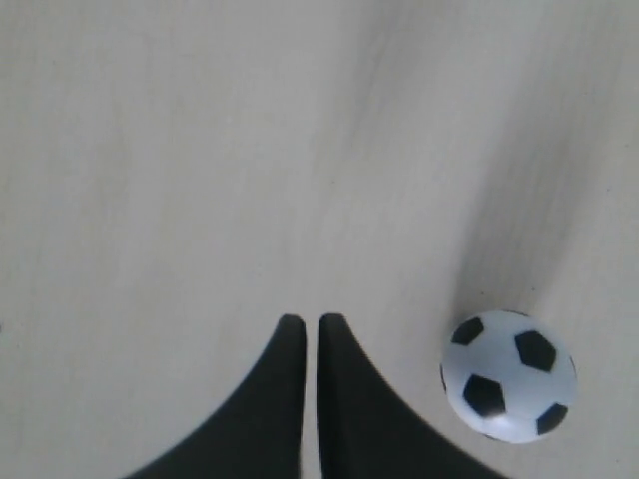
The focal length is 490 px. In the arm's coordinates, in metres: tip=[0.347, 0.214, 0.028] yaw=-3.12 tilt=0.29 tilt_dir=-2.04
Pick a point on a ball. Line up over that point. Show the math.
Ball: at (509, 373)
Spot straight below the gripper: (300, 312)
Error right in the picture ≈ 0.049 m
Error up in the picture ≈ -0.006 m
Picture right, in the arm's axes = (cos(yaw), sin(yaw)) = (cos(-3.12), sin(-3.12)) = (-1.000, -0.022)
Picture up, in the arm's axes = (-sin(yaw), cos(yaw)) = (0.022, -1.000)
Move = error right * picture right + error up * picture up = 0.049 * (-1.000, -0.022) + (-0.006) * (0.022, -1.000) = (-0.049, 0.005) m
New position = tip + move = (0.347, 0.214) + (-0.049, 0.005) = (0.298, 0.219) m
Length of the move = sqrt((-0.049)^2 + 0.005^2) = 0.049 m
Already lined up (within 0.02 m)? 0.049 >= 0.02, so no
